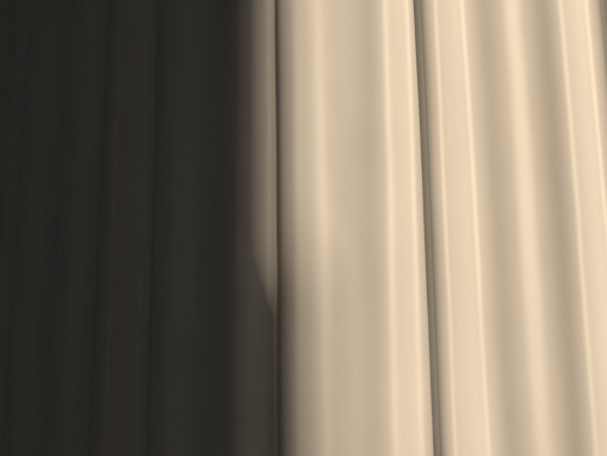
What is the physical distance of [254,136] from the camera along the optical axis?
13.8ft

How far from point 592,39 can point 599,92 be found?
203mm

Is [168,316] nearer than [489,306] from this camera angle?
No

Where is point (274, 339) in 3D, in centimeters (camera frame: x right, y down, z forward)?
(-11, 42, 393)

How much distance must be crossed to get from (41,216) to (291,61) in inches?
49.6

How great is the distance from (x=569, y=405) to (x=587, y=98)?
1.09 metres

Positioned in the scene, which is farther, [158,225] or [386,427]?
[158,225]

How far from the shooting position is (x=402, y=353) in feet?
12.1

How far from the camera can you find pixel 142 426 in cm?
404

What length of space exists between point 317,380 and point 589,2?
166 cm

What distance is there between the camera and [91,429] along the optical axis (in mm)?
4006

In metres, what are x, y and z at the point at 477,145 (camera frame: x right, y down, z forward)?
(0.63, -0.29, 3.87)

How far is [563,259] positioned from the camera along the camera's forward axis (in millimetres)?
3557

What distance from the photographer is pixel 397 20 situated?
4.11 metres

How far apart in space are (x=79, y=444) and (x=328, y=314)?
113cm

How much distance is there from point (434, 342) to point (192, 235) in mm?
1085

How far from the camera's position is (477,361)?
11.8ft

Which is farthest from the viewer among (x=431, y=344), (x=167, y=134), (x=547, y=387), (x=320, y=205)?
(x=167, y=134)

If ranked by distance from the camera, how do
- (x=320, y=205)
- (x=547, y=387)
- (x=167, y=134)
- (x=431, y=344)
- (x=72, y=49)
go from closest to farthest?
(x=547, y=387) < (x=431, y=344) < (x=320, y=205) < (x=167, y=134) < (x=72, y=49)

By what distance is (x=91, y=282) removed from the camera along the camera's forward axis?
4.26m

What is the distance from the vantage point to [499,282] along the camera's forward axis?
365 cm

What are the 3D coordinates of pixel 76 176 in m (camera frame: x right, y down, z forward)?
(-0.95, -0.21, 4.41)

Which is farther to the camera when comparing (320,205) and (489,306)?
(320,205)
